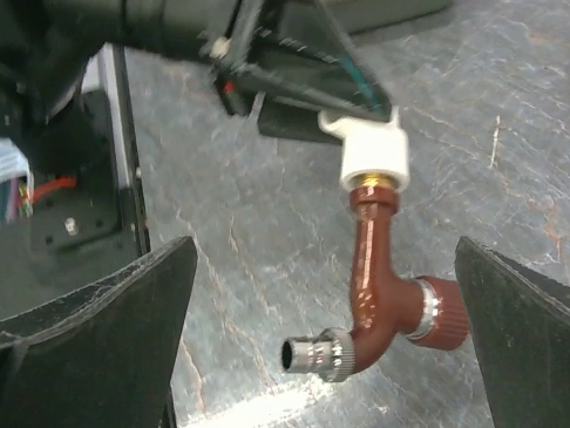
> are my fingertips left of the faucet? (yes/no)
yes
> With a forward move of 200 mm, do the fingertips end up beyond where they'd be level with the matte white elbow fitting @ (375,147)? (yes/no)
yes
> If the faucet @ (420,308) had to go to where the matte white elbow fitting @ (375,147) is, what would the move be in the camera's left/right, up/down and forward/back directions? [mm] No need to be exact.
left by 19 mm, up by 79 mm, forward by 22 mm
